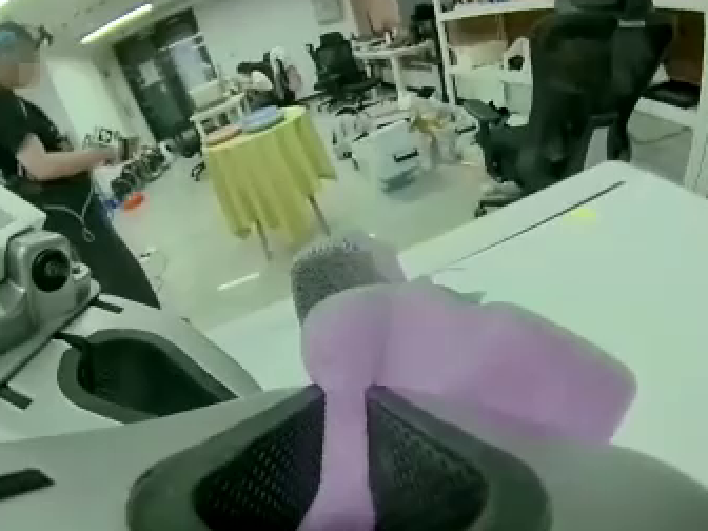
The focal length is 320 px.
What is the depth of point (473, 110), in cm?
119.8
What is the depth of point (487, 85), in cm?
272.6
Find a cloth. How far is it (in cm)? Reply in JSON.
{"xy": [266, 175], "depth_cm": 151.6}
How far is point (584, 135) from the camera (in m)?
0.87
